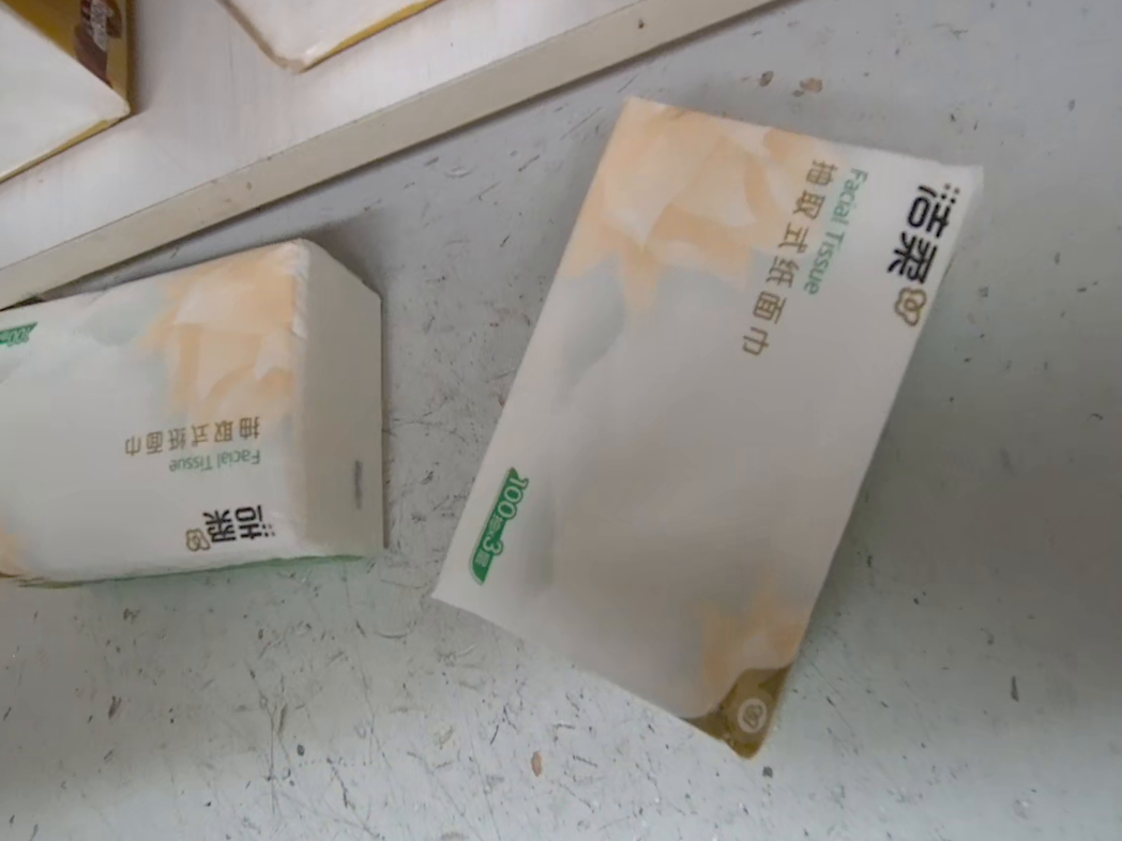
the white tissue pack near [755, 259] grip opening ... 3.5 inches
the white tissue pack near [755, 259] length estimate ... 5.3 inches
